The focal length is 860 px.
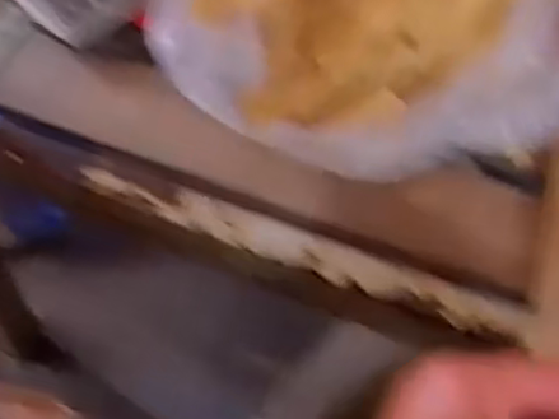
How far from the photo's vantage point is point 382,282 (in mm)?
413

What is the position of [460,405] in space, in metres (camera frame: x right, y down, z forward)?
(0.057, 0.061, 0.274)

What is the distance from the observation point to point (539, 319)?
39.4 cm

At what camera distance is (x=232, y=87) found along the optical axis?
1.362ft

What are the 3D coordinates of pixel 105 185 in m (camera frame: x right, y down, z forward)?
(-0.089, -0.013, 0.440)

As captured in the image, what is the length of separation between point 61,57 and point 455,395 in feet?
1.019

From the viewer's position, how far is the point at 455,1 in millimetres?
429

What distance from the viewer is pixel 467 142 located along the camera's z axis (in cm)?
41.2

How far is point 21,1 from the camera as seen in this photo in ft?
1.559

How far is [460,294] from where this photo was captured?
1.342ft

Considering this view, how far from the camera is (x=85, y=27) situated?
1.545 feet

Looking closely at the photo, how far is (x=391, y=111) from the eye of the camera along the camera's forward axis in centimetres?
41.5

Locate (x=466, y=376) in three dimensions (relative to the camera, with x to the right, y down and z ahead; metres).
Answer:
(0.060, 0.053, 0.279)

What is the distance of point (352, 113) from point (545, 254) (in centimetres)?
11.2
